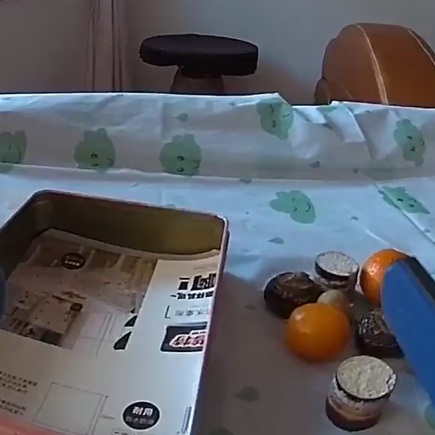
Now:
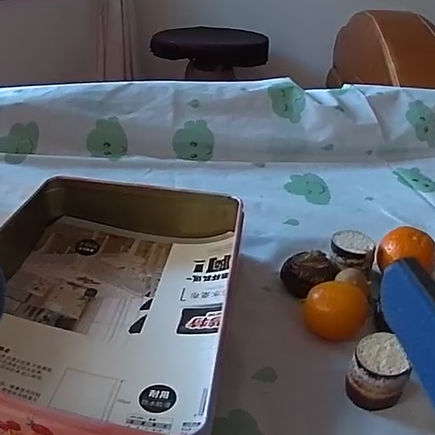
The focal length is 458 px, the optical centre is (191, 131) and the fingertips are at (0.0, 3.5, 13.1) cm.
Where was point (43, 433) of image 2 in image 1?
out of view
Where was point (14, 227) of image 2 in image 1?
[4, 237]
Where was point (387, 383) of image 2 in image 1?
[367, 405]
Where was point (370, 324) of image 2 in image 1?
[352, 346]
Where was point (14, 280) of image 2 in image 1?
[7, 287]
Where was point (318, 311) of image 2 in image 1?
[300, 332]
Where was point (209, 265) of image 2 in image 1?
[194, 283]
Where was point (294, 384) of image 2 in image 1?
[276, 404]
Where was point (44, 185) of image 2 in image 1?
[33, 197]
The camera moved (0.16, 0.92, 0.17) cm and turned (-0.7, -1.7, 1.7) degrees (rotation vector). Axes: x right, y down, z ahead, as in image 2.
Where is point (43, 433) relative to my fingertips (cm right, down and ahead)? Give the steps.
Same point in image 1: out of view, so can't triangulate
Depth ≈ 15.2 cm
Right of the camera ≈ -6.1 cm
Down from the camera ≈ 12.5 cm
From the fingertips = (right, down, depth) - fingertips = (-6.1, 12.5, 15.2) - (0.0, 3.5, 13.1) = (-6.1, 9.0, 2.1) cm
If I closed now, would that point be between the fingertips? no
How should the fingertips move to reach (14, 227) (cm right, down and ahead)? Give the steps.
Same point in image 1: (4, 237)
Lens distortion: too large to triangulate
Depth ≈ 28.5 cm
Right of the camera ≈ -11.8 cm
Down from the camera ≈ 6.4 cm
From the fingertips = (right, down, depth) - fingertips = (-11.8, 6.4, 28.5) - (0.0, 3.5, 13.1) = (-11.8, 2.9, 15.4) cm
If I closed now, would that point be between the fingertips? no
